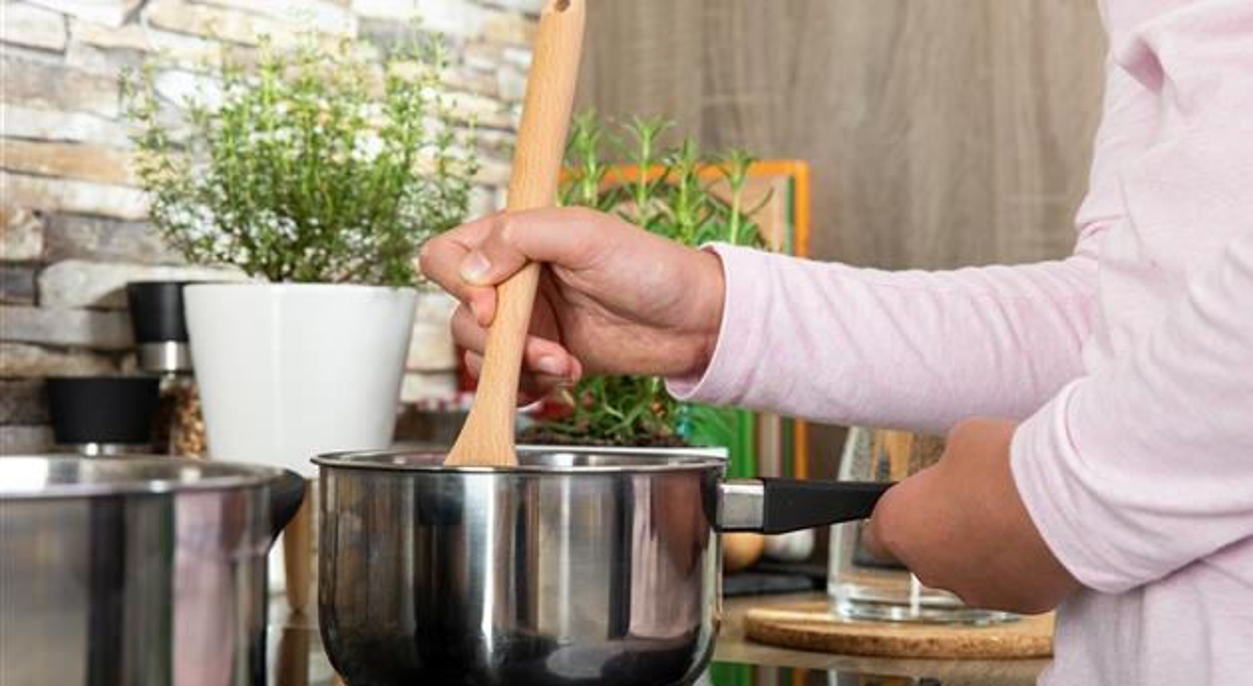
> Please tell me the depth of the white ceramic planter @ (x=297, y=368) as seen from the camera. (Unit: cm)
~157.4 cm
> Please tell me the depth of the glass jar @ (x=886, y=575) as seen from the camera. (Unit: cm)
~157.7 cm
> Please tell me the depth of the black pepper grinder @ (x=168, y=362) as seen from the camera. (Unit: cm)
~168.3 cm
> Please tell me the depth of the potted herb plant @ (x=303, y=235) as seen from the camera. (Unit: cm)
~165.2 cm
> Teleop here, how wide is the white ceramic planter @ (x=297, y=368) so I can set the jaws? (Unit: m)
~0.115 m
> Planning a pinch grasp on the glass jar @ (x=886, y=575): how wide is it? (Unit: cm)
~10.7 cm
